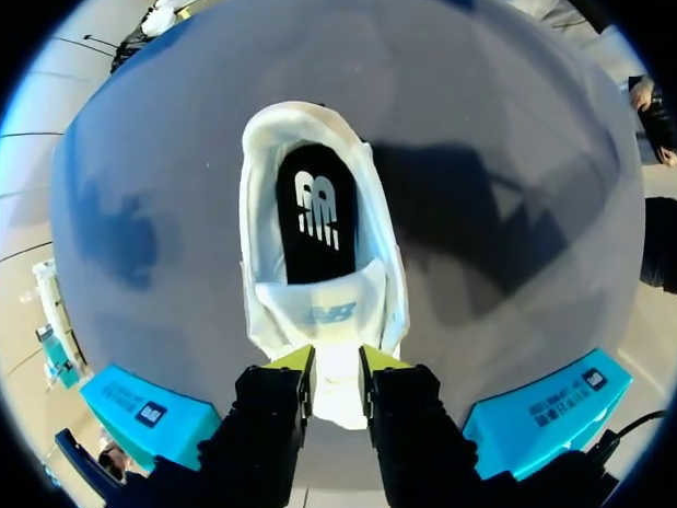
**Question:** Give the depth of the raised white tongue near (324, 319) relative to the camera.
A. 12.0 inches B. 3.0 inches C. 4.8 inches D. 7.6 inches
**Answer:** C

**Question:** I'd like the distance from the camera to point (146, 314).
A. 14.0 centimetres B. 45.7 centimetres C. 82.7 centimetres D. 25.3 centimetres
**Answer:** D

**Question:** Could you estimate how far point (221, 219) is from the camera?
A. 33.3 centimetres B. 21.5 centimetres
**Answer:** B

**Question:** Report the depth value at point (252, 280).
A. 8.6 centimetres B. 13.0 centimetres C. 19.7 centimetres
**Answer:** B

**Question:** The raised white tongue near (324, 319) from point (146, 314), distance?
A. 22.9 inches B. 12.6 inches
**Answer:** B

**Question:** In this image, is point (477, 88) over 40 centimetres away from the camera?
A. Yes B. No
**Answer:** B

